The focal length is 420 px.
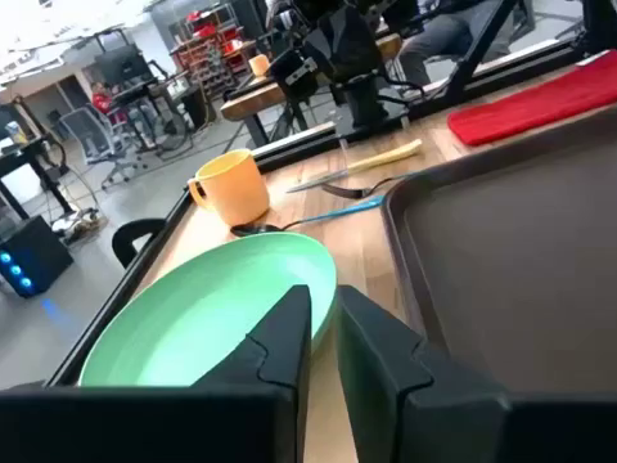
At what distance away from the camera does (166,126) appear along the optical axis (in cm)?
518.7

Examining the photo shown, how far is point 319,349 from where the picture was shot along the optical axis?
0.34 metres

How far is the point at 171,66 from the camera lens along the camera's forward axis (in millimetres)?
5109

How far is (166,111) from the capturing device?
5.30 meters

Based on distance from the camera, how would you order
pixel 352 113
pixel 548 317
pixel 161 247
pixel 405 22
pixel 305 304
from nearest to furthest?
pixel 305 304 < pixel 548 317 < pixel 405 22 < pixel 161 247 < pixel 352 113

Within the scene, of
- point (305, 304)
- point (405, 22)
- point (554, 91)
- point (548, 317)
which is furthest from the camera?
point (554, 91)

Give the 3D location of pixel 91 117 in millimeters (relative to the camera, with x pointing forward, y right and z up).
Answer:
(4826, -2582, 1355)

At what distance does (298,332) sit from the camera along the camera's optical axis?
7.8cm

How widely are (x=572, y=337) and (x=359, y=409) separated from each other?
24.5cm

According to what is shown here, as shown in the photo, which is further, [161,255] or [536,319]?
[161,255]

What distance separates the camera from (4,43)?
426.2 centimetres

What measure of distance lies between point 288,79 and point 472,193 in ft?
0.91

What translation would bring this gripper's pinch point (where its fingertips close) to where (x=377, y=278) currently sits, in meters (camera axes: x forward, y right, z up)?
(0.287, 0.059, -0.024)

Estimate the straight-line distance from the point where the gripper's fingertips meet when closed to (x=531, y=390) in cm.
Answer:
20.5

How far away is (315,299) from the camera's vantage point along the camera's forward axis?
0.38 meters

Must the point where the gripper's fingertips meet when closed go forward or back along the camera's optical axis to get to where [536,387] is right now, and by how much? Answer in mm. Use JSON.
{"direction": "forward", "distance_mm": 142}

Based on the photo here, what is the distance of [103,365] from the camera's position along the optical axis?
384mm

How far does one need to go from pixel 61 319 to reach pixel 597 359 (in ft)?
10.19

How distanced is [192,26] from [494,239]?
5464 mm

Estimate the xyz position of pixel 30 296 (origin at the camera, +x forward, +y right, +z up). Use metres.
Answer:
(3.243, -2.258, -0.527)

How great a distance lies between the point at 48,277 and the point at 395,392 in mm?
3849

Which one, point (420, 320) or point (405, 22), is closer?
point (420, 320)

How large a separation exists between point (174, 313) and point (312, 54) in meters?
0.35

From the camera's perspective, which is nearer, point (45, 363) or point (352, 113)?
point (352, 113)

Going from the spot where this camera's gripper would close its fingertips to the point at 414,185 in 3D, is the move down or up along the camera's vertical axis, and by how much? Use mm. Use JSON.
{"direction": "up", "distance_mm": 73}

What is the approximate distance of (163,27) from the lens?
496.1cm

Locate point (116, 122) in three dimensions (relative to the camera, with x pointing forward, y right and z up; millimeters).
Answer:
(5063, -2394, 1351)
